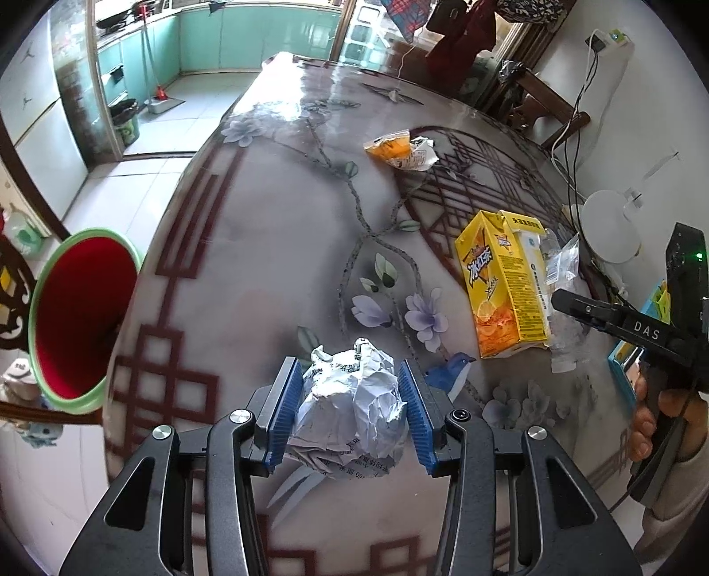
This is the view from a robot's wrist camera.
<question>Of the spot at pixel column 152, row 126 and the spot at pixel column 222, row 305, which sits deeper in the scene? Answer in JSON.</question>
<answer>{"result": "spot at pixel column 152, row 126"}</answer>
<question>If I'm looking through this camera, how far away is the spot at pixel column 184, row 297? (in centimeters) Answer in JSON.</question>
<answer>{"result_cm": 18.4}</answer>
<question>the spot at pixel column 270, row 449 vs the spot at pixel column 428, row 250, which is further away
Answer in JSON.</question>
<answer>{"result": "spot at pixel column 428, row 250"}</answer>
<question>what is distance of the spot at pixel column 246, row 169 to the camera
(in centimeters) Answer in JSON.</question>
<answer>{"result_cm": 25.4}</answer>
